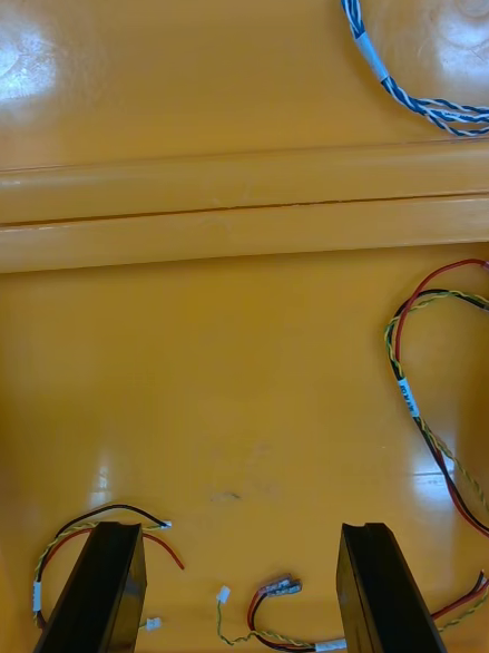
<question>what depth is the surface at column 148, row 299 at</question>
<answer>approximately 21.3 centimeters</answer>
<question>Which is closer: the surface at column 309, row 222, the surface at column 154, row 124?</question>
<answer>the surface at column 309, row 222</answer>
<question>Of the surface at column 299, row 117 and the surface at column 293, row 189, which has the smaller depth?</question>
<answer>the surface at column 293, row 189</answer>
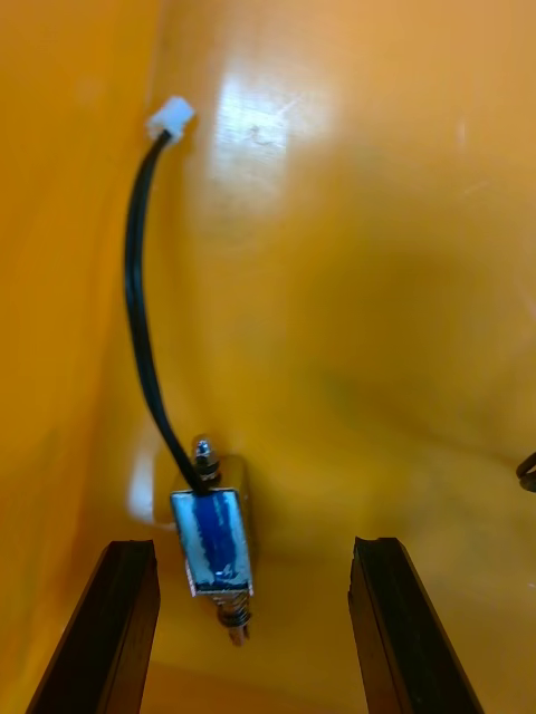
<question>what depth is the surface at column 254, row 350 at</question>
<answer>approximately 9.8 centimeters</answer>
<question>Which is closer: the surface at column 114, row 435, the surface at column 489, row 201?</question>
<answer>the surface at column 489, row 201</answer>
